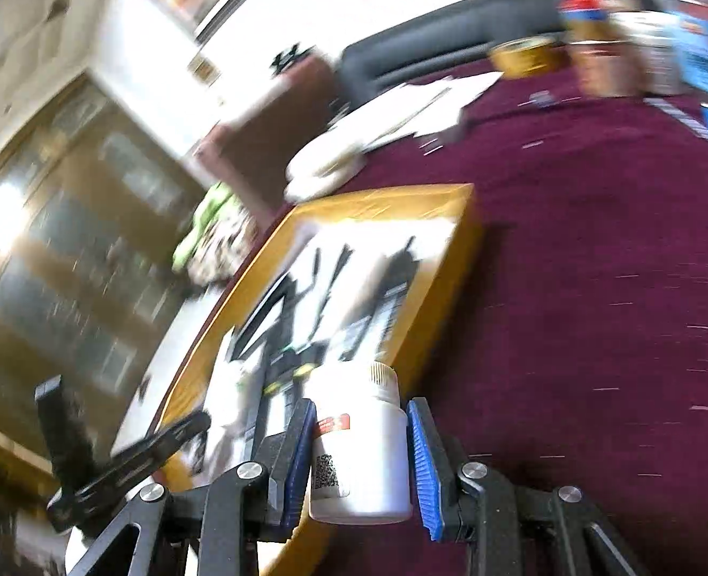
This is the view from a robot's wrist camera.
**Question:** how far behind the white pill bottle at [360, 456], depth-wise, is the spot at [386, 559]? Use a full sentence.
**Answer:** The front-to-back separation from the white pill bottle at [360, 456] back to the spot at [386, 559] is 4.2 centimeters.

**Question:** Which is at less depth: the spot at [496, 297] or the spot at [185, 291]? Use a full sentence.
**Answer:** The spot at [496, 297] and the spot at [185, 291] differ in depth, and the closer of them is the spot at [496, 297].

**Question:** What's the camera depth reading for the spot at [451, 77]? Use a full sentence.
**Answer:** The depth of the spot at [451, 77] is 53.5 centimeters.

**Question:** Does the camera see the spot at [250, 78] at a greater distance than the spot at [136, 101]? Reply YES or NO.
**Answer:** NO

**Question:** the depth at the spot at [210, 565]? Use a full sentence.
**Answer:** The spot at [210, 565] appears at a camera distance of 4.0 centimeters.

